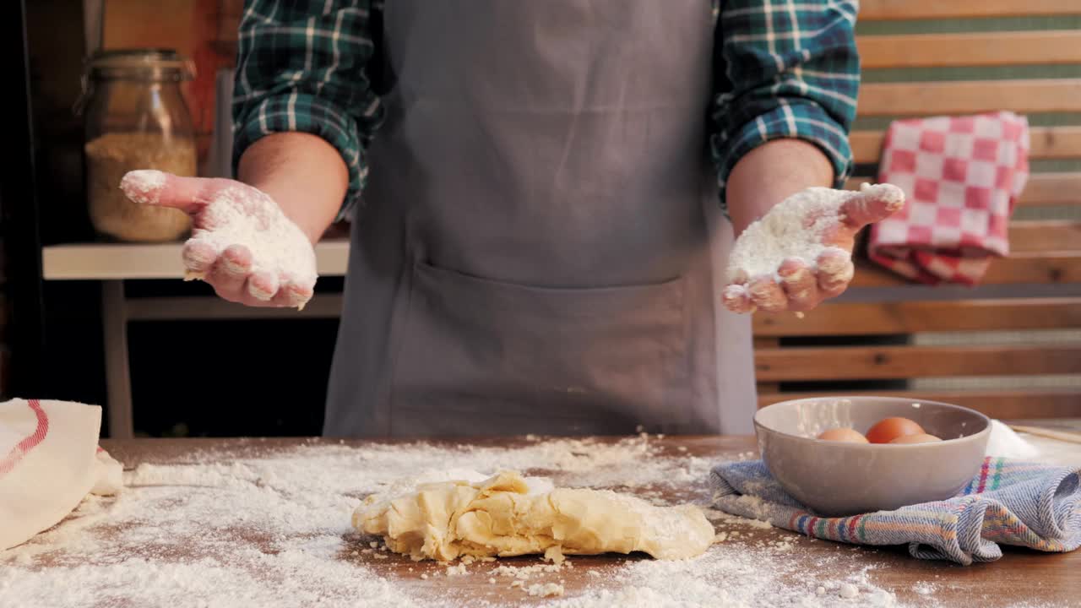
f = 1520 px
Would you mind estimating how wide the red and white checkered cloth is? Reply in plain English. My estimate is 0.19 m.
Tell me the actual length of the raw dough. Reply in plain English. around 0.24 m
Is the width of the glass jar @ x=135, y=138 above 0.22 m? (yes/no) no
Which is larger in absolute terms, the ceramic bowl or the glass jar @ x=135, y=138? Reply in plain English. bigger is the glass jar
Of the ceramic bowl and the glass jar @ x=135, y=138, which is a longer way from the camera? Reply in plain English. The glass jar is farther.
